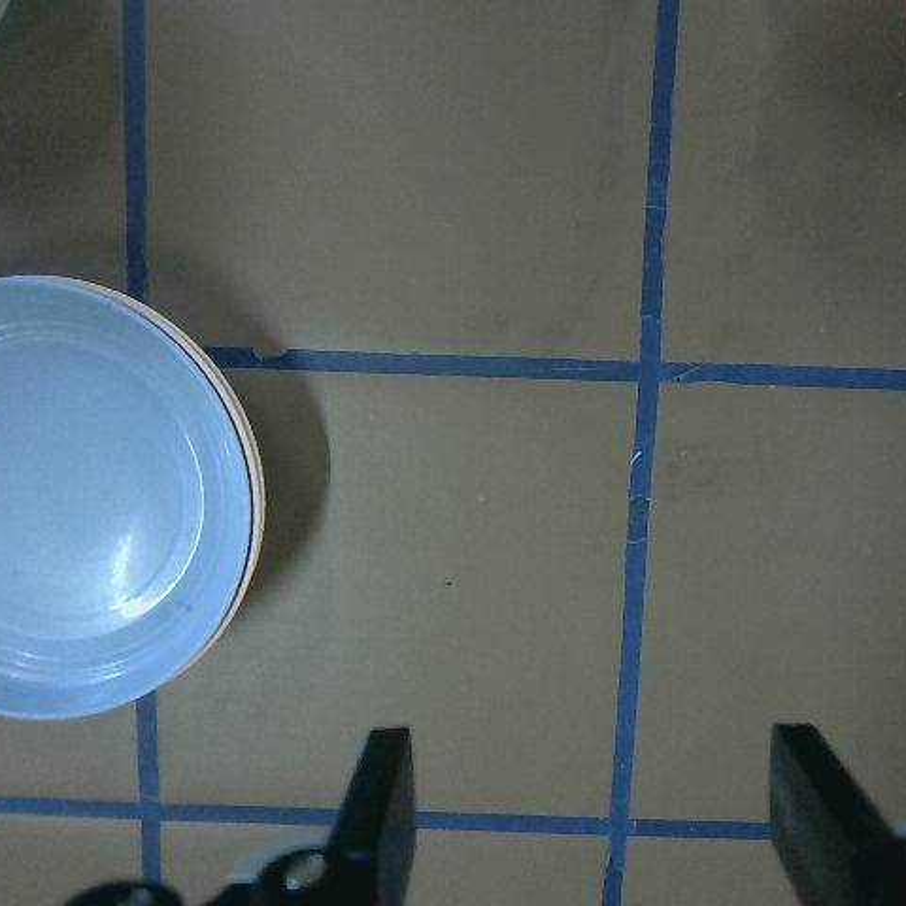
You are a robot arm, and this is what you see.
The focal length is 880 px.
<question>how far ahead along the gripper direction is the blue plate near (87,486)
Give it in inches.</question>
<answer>Approx. 10.5 in.</answer>
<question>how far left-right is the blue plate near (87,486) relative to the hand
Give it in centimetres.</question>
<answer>Left by 22.5 cm.</answer>
